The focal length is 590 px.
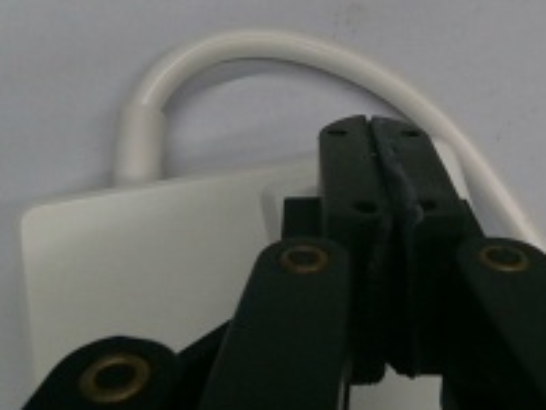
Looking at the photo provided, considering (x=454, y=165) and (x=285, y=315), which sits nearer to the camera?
(x=285, y=315)

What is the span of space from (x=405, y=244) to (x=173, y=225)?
0.04m

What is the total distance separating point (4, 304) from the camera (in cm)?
12.5

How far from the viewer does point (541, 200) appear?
5.63 inches

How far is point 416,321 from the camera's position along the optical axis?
0.08 m

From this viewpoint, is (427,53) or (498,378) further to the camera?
(427,53)

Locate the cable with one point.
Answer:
(252, 45)

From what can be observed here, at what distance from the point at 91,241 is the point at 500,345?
7.1 cm

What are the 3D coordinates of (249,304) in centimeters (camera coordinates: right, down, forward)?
(-0.2, 1.1, 6.7)

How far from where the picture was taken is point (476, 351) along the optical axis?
2.69 inches

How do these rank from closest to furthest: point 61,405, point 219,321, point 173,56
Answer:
point 61,405 → point 219,321 → point 173,56

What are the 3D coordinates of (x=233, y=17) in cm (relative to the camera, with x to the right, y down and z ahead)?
(-1.0, -4.7, 14.8)

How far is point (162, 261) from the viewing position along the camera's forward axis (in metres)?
0.11

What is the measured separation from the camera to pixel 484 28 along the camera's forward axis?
0.509ft

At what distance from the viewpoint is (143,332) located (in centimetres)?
10.3

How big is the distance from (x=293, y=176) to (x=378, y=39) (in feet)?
0.20

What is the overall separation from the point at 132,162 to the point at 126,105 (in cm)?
1.3

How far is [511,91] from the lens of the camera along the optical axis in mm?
150
